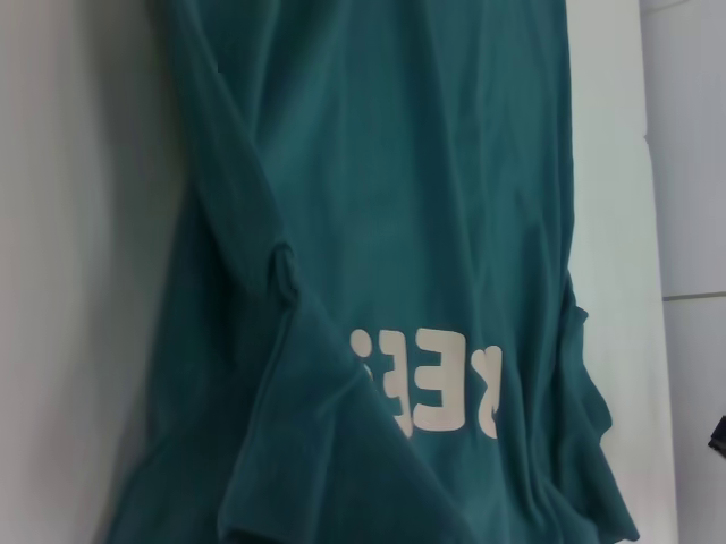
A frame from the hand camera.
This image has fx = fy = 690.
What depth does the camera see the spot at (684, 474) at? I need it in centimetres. about 84.3 centimetres
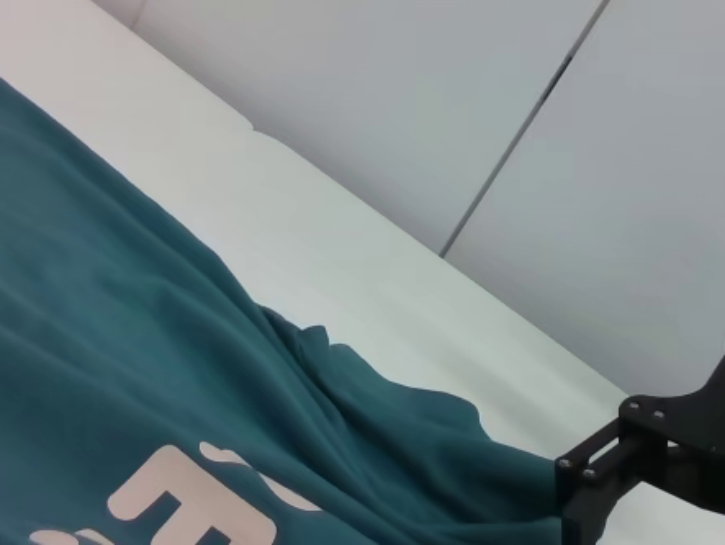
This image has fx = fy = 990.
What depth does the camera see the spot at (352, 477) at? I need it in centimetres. about 42.2 centimetres
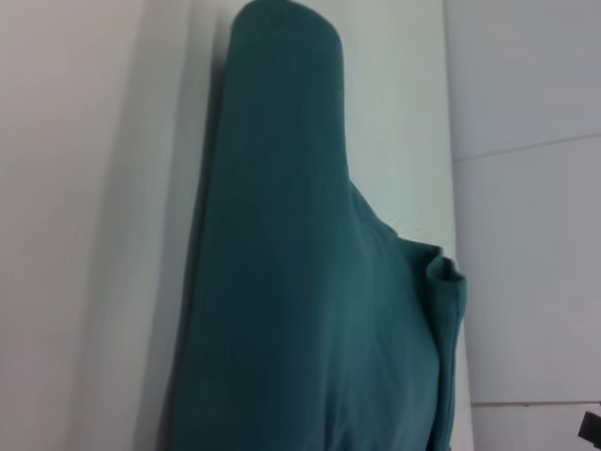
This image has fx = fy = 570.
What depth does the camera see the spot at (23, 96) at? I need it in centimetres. about 13.6 centimetres
